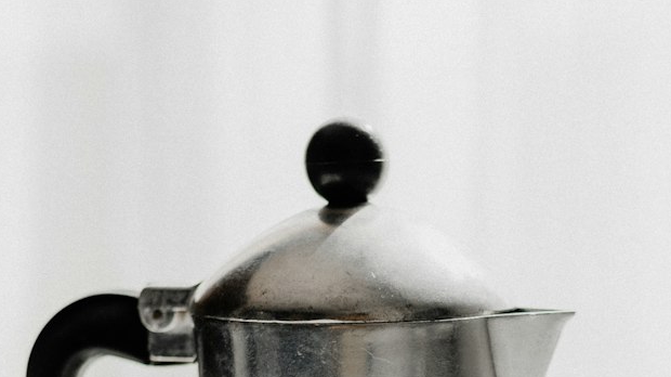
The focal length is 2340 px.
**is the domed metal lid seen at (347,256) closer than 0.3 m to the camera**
Nope

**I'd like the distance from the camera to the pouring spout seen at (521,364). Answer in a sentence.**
I'd estimate 0.596 m.

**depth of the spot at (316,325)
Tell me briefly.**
Around 0.570 m.

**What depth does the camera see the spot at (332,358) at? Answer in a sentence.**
The camera is 0.572 m from the spot at (332,358).

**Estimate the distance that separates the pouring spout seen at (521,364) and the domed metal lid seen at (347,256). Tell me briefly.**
Roughly 0.054 m.

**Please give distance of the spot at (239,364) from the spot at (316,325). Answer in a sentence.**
I'd say 0.027 m.

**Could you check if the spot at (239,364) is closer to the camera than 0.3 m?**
Nope

